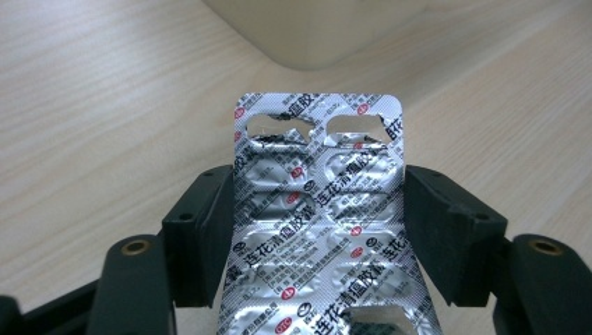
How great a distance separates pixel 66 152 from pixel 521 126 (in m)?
0.240

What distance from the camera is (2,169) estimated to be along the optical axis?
13.8 cm

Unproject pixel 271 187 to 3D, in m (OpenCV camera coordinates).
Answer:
(-0.007, 0.006, 0.087)

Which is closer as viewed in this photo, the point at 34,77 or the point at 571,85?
the point at 34,77

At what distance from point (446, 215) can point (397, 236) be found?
0.017 metres

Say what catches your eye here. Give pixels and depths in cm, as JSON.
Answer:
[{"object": "silver blister pack", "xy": [317, 215], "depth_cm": 8.7}]

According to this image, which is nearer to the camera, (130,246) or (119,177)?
(130,246)

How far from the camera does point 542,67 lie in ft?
0.651

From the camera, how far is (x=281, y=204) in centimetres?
8.7

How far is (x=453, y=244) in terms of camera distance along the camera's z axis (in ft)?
0.234

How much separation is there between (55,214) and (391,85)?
7.17 inches

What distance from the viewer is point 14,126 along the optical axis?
15.1cm

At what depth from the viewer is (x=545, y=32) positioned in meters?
0.219

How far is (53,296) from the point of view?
0.370ft

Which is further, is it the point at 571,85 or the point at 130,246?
the point at 571,85

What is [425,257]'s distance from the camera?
0.082 metres

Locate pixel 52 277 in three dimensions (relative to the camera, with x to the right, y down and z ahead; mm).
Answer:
(-94, 42, 116)

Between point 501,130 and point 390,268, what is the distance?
0.136 metres
